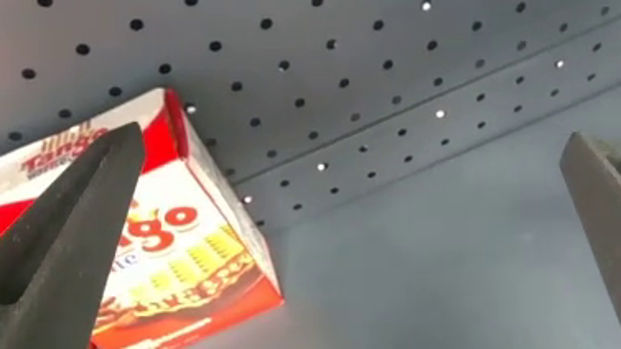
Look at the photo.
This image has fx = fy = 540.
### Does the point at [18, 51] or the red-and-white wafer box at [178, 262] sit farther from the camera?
The red-and-white wafer box at [178, 262].

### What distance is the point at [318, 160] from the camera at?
0.310 meters.

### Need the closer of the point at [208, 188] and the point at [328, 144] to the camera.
The point at [208, 188].

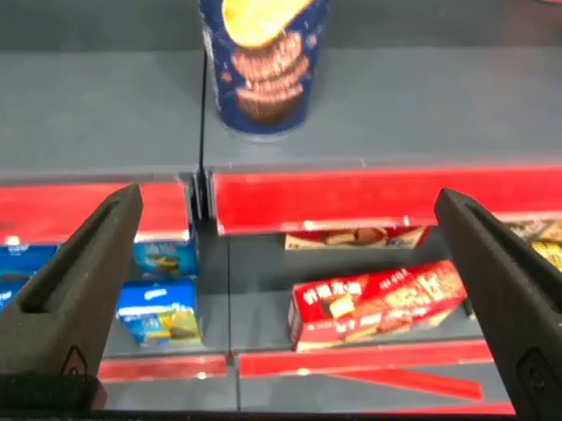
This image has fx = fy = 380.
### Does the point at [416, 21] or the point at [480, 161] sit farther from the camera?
The point at [416, 21].

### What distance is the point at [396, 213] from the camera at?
0.281 meters.

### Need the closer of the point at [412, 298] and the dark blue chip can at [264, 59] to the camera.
The dark blue chip can at [264, 59].

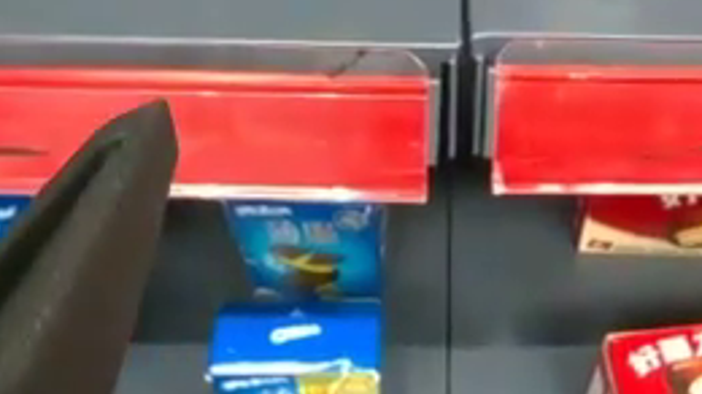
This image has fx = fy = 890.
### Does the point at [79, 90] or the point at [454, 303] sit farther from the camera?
The point at [454, 303].

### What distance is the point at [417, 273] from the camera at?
0.673 meters.

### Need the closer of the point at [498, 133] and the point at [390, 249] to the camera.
The point at [498, 133].

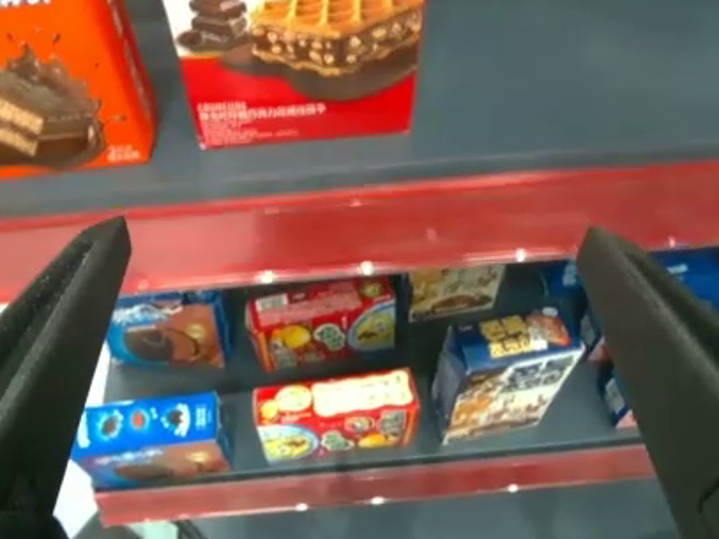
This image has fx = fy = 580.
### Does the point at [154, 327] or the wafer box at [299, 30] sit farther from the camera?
The point at [154, 327].

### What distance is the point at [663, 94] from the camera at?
0.290 meters.

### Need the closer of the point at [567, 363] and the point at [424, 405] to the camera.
The point at [567, 363].

